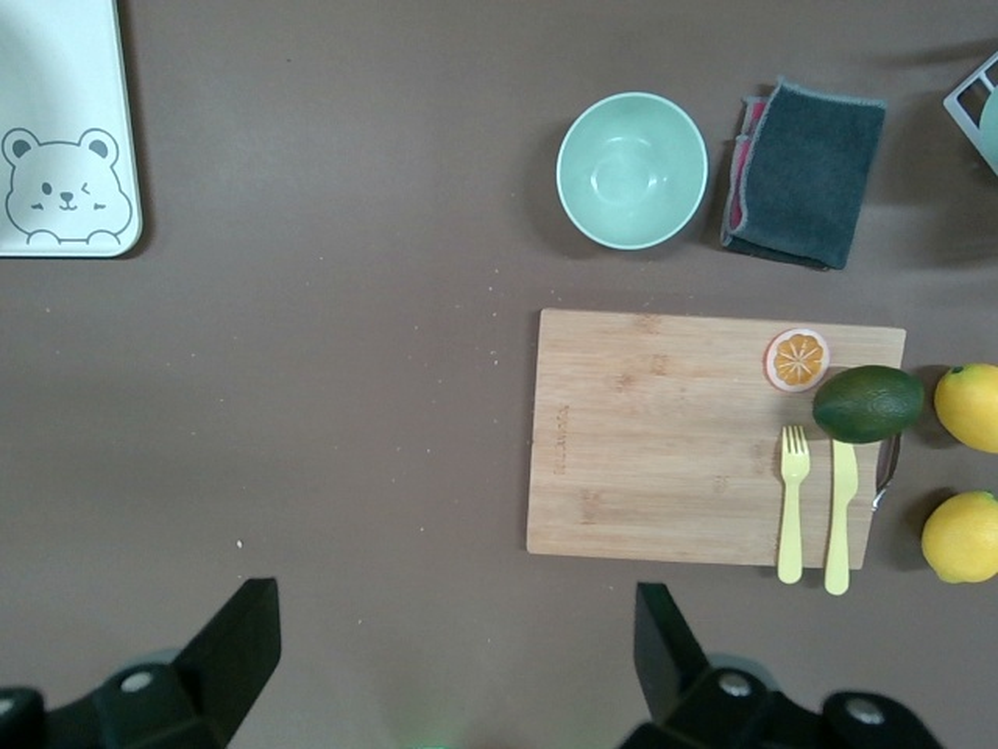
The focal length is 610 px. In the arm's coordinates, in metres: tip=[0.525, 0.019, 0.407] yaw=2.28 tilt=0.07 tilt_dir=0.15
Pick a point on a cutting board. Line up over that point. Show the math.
Cutting board: pixel (660, 414)
Where the gripper would land: (503, 364)
Gap right in the image ≈ 0.145 m
Gap up in the image ≈ -0.045 m
Image right, in the arm's axes = (cos(yaw), sin(yaw)) = (cos(2.28), sin(2.28)) = (-0.651, 0.759)
Image up, in the arm's axes = (-sin(yaw), cos(yaw)) = (-0.759, -0.651)
Move = gap right × image right + gap up × image up = 0.145 × (-0.651, 0.759) + (-0.045) × (-0.759, -0.651) = (-0.060, 0.139) m
Goal = tip + move = (0.525, 0.019) + (-0.060, 0.139) = (0.465, 0.158) m
Distance to move = √((-0.060)² + 0.139²) = 0.151 m
Lined up already (within 0.02 m)? 0.151 ≥ 0.02, so no
